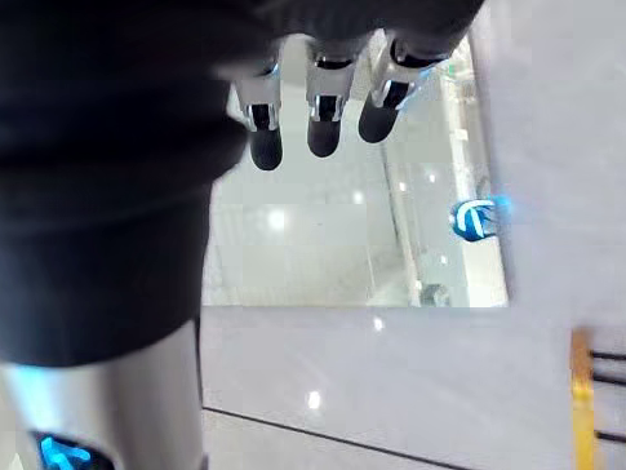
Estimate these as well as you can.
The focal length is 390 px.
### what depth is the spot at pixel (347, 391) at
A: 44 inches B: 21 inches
B

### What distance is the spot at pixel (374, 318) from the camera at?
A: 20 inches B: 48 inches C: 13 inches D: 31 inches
A

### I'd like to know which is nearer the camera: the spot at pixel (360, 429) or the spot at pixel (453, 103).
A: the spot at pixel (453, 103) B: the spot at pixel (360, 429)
A

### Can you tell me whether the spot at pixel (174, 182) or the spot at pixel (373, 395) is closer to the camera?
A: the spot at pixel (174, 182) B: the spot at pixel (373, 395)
A

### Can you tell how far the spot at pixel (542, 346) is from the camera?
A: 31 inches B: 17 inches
B

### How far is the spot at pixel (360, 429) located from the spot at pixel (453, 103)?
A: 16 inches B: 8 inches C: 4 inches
A

